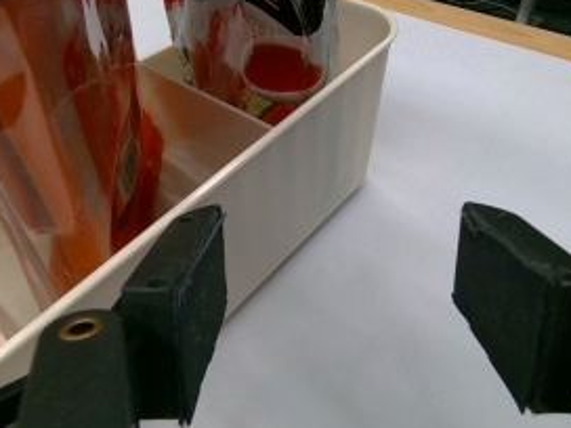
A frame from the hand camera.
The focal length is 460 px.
Input: Okay, point 219,19 versus point 471,108: which one's closer to the camera?
Output: point 219,19
Input: What distance separates point 307,242 from the camera? [meters] Number only.
Output: 0.236
Input: Distance, point 43,170 to point 530,164? [meters] Number only.
Output: 0.256
Input: What's the depth to point 19,292? [meters] Number only.
Output: 0.225
Input: is the camera less than 0.1 meters away from point 362,137
Output: nope
